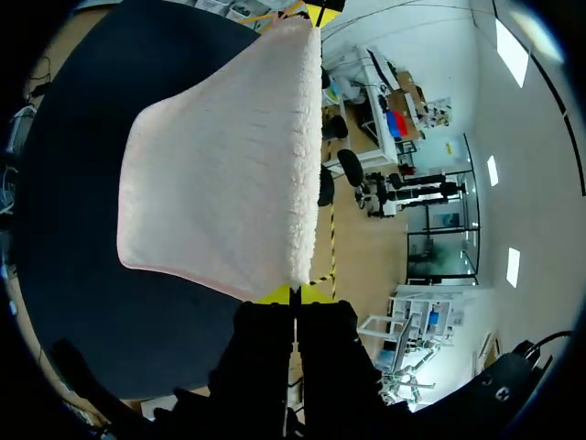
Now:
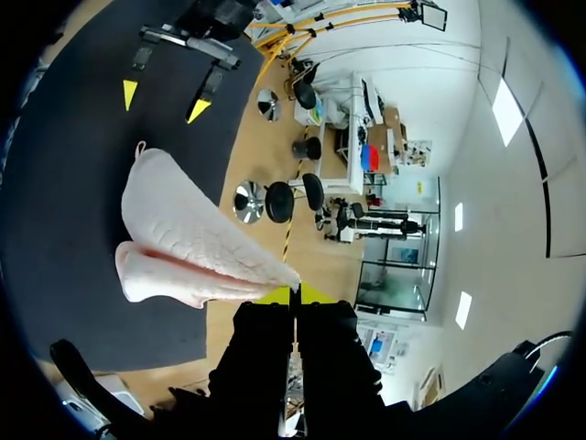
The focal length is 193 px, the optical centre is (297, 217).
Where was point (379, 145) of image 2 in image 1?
[401, 111]
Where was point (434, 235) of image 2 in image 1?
[471, 194]
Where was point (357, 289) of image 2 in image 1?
[407, 263]
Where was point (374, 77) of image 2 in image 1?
[378, 45]
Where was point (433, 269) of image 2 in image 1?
[477, 229]
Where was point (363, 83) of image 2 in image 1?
[369, 53]
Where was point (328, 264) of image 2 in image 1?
[375, 241]
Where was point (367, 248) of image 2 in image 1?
[410, 219]
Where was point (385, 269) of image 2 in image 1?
[431, 238]
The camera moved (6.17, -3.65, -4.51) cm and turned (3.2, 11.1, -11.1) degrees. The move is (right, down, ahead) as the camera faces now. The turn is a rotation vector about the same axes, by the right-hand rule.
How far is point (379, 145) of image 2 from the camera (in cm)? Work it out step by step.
Match in image 1: (401, 111)
Lens distortion: too large to triangulate
Estimated depth ≈ 260.2 cm
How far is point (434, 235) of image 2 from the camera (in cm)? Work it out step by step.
Match in image 1: (471, 194)
Lens distortion: too large to triangulate
Estimated depth ≈ 401.5 cm
